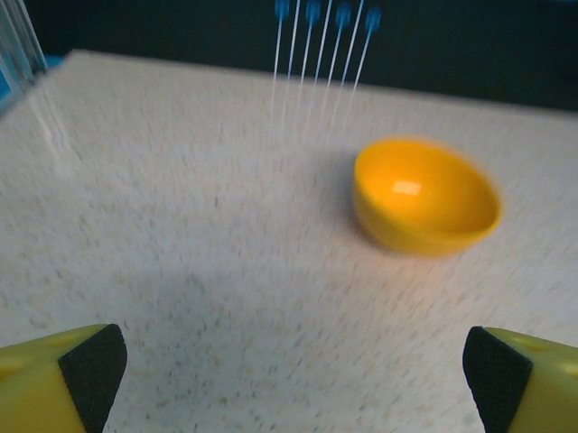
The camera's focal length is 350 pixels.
The photo places the yellow bowl seen at column 424, row 193 at a depth of thirty-one centimetres.
The point at column 283, row 78 has a depth from the camera of forty-eight centimetres.
Between the point at column 492, row 70 and the point at column 108, row 198, the nearer to the camera turns out to be the point at column 108, row 198.
